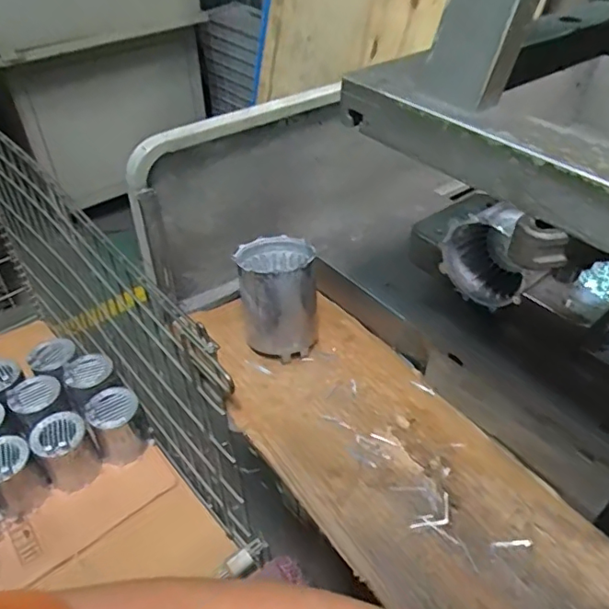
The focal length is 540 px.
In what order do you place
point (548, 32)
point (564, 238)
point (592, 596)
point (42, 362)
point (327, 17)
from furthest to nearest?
point (327, 17), point (42, 362), point (548, 32), point (592, 596), point (564, 238)

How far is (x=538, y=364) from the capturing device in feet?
1.692

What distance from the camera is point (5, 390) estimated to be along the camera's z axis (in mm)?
972

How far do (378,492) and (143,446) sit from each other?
0.601 metres

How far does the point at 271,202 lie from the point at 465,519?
473 millimetres

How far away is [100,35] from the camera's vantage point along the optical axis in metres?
1.708

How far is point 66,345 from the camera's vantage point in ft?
3.494

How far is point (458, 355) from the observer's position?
0.562m

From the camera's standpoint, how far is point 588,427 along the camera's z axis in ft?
1.558

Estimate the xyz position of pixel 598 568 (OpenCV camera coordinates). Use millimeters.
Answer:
(250, 225, 463)

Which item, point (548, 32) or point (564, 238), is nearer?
point (564, 238)

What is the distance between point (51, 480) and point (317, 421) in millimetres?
612

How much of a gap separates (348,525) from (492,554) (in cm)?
12.8

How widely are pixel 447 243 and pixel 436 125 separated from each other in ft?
0.617

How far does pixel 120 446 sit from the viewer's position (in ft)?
3.189

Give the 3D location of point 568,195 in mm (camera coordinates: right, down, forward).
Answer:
(159, -66, 329)

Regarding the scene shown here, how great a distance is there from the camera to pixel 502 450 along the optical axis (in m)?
0.557

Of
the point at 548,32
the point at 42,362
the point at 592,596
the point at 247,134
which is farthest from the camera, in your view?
the point at 42,362

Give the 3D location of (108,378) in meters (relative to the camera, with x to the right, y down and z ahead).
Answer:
(-0.365, 0.138, 1.011)

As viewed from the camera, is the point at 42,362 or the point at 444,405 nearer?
the point at 444,405

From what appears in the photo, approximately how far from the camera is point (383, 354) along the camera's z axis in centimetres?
65.7

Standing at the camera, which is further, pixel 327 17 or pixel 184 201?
pixel 327 17

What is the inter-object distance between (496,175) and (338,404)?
32.4cm
